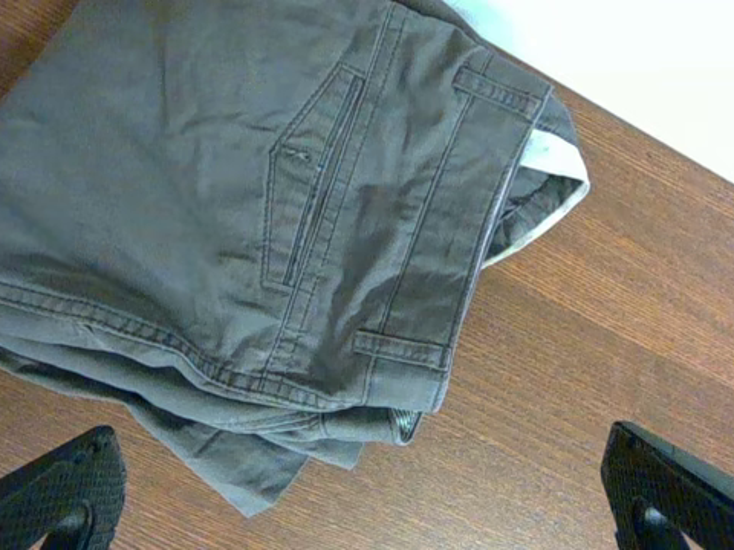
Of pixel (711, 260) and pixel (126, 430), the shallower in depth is pixel (126, 430).
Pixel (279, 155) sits 10 inches from the camera.
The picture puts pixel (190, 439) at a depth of 10 inches.
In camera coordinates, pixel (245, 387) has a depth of 10 inches.
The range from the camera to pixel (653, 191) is 14 inches.
